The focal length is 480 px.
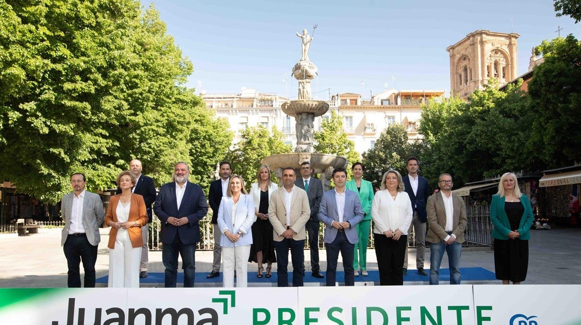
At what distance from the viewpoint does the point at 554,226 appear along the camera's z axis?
3027cm

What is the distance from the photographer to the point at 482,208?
53.7 feet

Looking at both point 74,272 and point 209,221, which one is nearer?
point 74,272

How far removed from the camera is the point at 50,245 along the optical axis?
69.0 ft

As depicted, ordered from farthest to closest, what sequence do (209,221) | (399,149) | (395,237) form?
1. (399,149)
2. (209,221)
3. (395,237)

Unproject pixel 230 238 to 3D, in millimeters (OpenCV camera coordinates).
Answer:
(-911, 1146, 7160)

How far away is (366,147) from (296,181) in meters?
60.0

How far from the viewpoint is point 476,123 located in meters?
33.0

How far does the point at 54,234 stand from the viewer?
1199 inches

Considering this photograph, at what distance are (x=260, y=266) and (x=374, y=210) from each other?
10.1ft

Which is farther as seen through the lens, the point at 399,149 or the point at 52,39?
the point at 399,149

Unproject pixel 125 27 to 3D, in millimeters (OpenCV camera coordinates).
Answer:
(-8330, -6796, 23886)

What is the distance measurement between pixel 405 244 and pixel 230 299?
11.2 ft

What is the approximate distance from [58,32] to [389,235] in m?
15.6

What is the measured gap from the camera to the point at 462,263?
1207cm

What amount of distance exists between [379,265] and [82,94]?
16905mm

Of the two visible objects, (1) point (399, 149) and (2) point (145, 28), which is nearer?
(2) point (145, 28)

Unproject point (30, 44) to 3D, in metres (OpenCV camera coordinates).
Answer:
(-8.48, -3.85, 15.50)

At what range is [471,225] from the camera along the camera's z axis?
1680 cm

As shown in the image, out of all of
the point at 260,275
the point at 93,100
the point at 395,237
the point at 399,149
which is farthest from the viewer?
the point at 399,149

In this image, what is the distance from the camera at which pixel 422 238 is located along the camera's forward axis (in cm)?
899

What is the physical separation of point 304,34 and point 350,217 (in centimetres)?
1095

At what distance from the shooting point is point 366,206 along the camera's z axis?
355 inches
